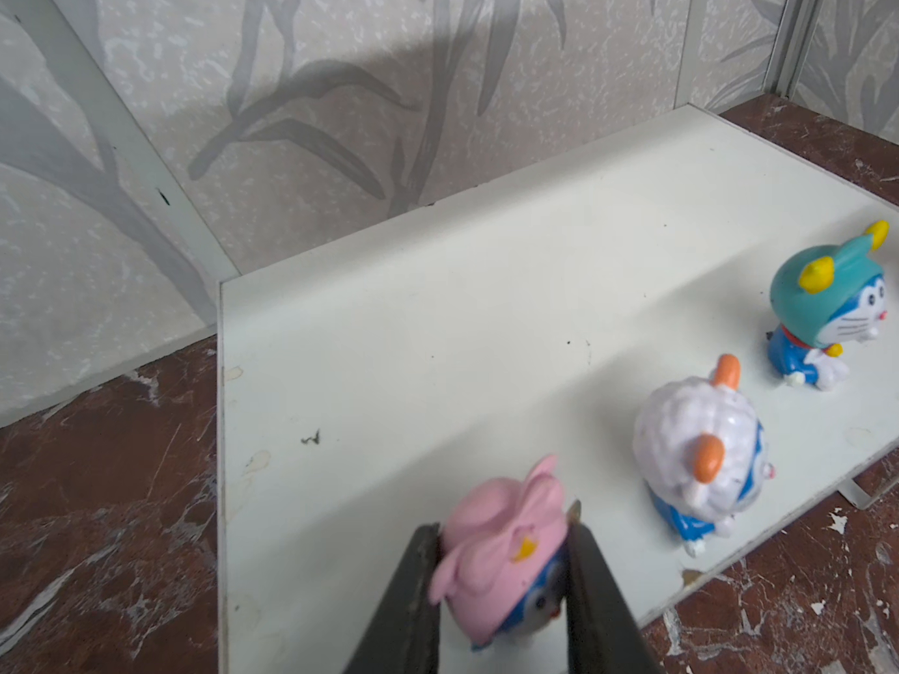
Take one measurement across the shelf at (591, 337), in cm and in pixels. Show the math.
True size ≈ 20.0 cm
Endpoints: (526, 167), (690, 595)
Apparent size = √((690 − 526)² + (595 − 167)²) = 458 px
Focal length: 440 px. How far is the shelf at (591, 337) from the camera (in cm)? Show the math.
Distance from the camera = focal length × true size ÷ apparent size = 440 × 20.0 ÷ 458 = 19.2 cm
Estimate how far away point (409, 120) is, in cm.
45.0
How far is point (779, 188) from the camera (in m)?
0.21
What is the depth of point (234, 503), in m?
0.14
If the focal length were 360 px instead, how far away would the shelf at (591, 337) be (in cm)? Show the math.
Distance from the camera = focal length × true size ÷ apparent size = 360 × 20.0 ÷ 458 = 15.7 cm
